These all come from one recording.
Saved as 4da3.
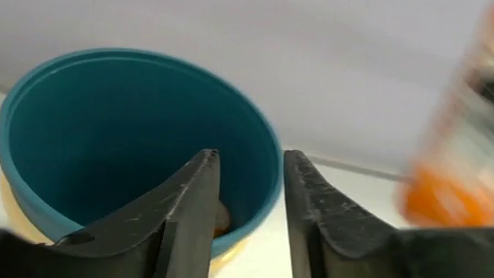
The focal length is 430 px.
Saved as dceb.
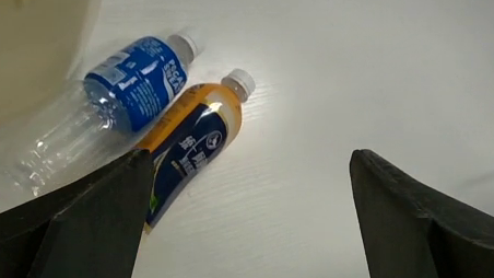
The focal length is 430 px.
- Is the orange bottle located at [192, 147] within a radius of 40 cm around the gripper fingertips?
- yes
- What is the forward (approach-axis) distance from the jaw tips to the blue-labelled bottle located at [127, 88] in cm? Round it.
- Looks like 15 cm.
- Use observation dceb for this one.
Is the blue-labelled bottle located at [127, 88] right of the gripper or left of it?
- I'd say left.
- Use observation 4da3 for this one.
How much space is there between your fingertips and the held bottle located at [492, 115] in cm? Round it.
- Distance is 17 cm.
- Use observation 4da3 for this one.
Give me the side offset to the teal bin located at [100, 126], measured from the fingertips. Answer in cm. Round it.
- 18 cm left to line up with the teal bin located at [100, 126].
